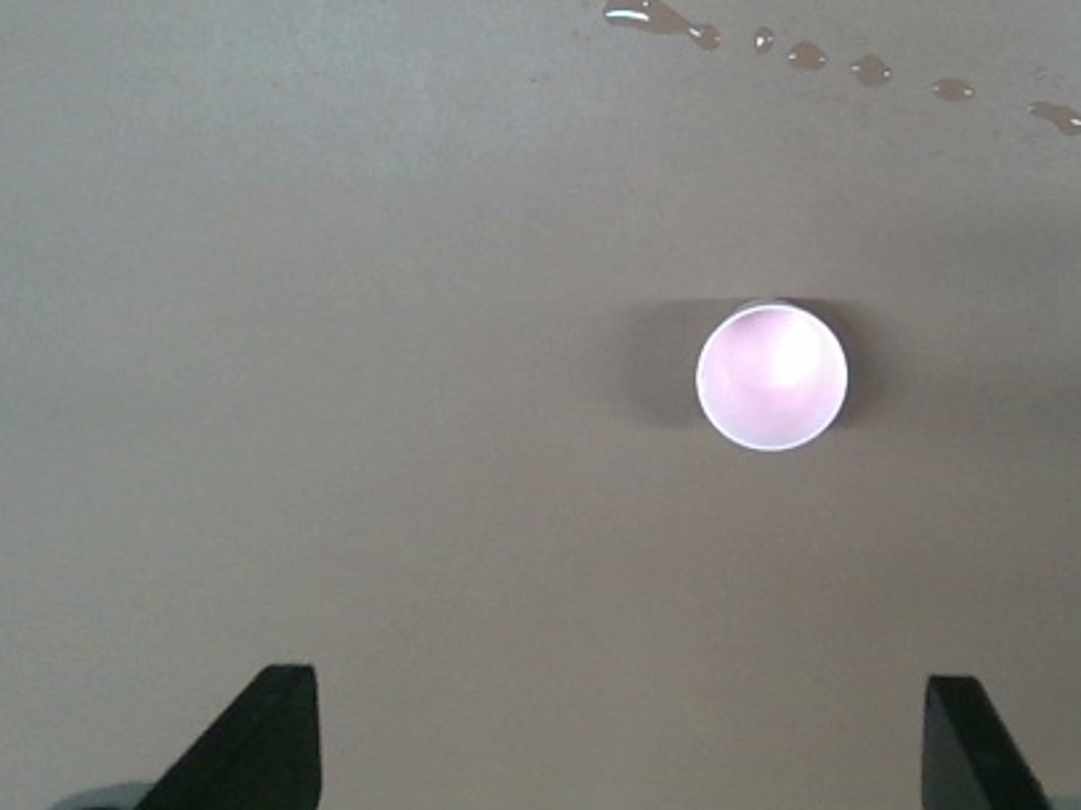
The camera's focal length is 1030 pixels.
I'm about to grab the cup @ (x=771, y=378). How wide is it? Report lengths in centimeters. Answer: 8.5 centimetres
